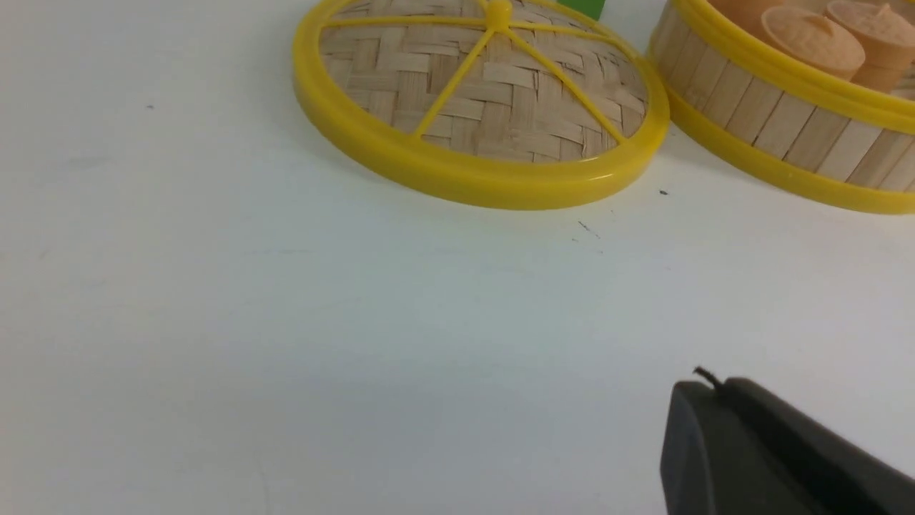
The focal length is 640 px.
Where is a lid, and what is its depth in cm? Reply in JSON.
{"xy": [479, 93], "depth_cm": 33.5}
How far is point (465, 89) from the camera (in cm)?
33.4
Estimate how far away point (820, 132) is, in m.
0.351
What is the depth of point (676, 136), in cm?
39.5
